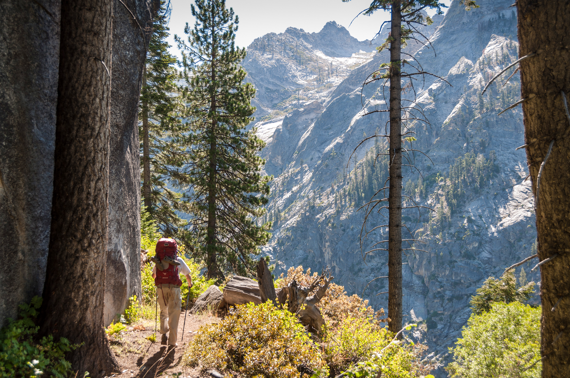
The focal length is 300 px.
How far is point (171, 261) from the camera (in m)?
5.062
